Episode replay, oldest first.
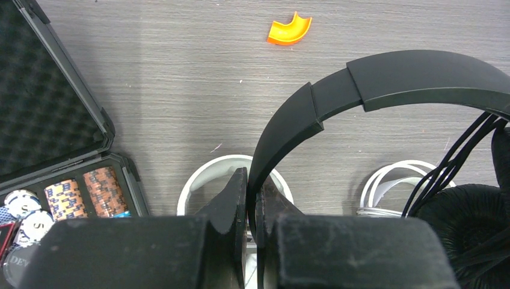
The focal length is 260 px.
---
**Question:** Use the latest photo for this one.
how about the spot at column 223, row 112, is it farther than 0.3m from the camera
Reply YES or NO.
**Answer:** YES

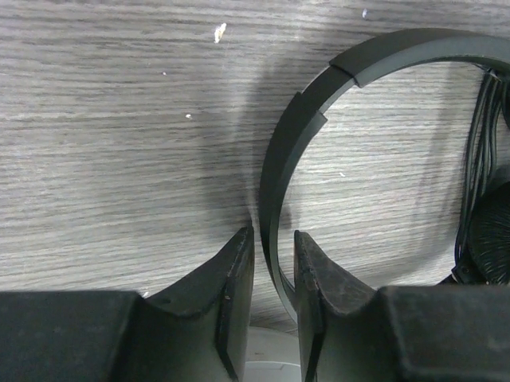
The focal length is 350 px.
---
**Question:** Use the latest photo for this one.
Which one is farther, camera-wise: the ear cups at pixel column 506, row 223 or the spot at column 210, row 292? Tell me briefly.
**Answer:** That would be the ear cups at pixel column 506, row 223.

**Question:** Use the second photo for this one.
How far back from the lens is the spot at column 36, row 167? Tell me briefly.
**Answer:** Estimated at 0.113m.

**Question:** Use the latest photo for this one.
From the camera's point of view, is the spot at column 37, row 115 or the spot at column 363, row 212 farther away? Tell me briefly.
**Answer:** The spot at column 363, row 212, by depth.

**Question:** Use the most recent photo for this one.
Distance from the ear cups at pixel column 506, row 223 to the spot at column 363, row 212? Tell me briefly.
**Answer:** Roughly 0.065m.

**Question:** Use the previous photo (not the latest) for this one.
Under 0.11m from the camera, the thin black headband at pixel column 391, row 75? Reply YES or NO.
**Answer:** YES

